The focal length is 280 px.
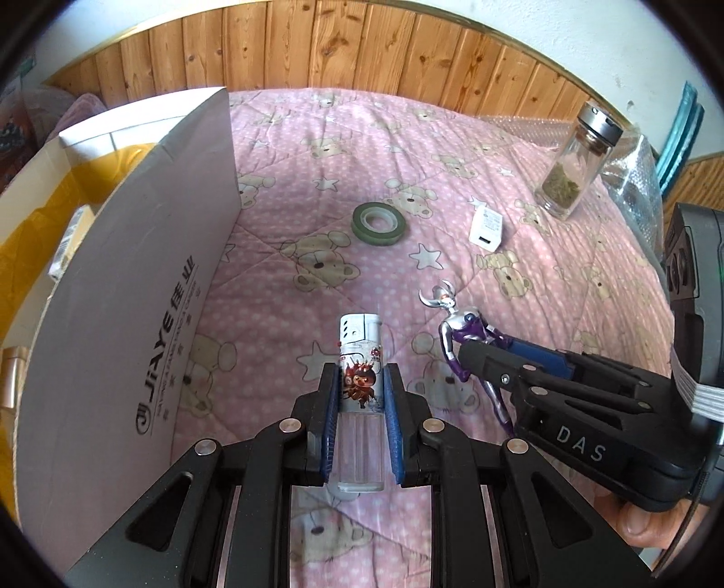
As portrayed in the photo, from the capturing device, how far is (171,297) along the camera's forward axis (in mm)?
127

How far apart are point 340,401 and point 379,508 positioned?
8.5cm

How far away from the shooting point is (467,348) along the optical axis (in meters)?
0.146

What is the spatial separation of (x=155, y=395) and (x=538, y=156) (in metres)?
0.684

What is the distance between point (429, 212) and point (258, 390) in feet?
0.733

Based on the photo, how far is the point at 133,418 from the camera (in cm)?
8.8

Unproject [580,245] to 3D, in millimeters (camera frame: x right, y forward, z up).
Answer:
(315, 298, 77)

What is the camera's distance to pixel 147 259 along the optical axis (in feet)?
0.326

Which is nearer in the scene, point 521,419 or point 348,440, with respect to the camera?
point 521,419

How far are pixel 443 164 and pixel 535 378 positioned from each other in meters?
0.317

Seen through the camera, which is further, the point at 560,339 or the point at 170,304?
the point at 560,339

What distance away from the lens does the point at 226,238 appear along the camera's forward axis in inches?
8.17

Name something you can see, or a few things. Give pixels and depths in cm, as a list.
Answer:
- pink bear-print quilt [520, 316]: 21.6 cm
- cardboard box [135, 294]: 9.3 cm
- lighter [360, 362]: 11.7 cm

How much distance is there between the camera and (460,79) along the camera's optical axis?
0.408m

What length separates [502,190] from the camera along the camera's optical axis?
0.323 meters

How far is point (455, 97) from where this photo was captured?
0.444 m

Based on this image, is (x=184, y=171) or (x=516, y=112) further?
(x=516, y=112)

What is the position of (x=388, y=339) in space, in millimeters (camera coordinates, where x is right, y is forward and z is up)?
(21, 189, -27)
